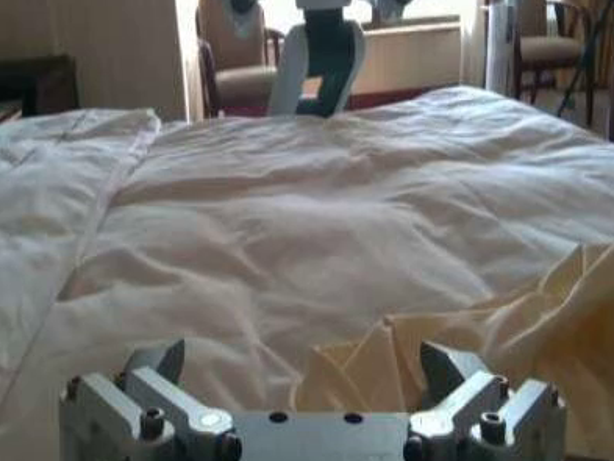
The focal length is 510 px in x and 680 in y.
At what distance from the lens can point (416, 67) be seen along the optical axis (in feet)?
14.492

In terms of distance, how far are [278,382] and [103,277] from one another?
308 mm

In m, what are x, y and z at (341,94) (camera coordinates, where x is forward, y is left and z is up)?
(1.828, -0.123, 0.370)

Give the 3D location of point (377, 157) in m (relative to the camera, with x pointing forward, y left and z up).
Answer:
(1.078, -0.147, 0.118)

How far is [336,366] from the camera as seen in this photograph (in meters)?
0.459

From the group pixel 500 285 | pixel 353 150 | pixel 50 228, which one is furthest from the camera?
pixel 353 150

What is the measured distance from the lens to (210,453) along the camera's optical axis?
0.121m

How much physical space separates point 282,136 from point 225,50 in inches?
96.31

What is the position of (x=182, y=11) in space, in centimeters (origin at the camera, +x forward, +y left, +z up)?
(315.0, 79.9, 105.0)

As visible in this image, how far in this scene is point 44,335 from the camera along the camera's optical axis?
1.863ft

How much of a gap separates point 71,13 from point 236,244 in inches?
107.17

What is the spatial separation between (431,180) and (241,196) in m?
0.345

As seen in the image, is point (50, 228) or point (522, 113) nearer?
point (50, 228)

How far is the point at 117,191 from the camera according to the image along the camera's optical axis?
3.160 ft

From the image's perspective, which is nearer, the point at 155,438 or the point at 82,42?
the point at 155,438

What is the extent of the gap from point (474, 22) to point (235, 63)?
2.177 metres

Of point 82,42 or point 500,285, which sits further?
point 82,42

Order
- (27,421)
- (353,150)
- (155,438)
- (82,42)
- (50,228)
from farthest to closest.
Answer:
(82,42), (353,150), (50,228), (27,421), (155,438)

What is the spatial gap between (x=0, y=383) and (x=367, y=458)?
495mm

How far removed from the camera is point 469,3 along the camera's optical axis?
441.4 cm

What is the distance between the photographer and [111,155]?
102.9cm

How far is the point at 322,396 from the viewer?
453 mm

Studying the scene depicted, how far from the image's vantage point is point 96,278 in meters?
0.677
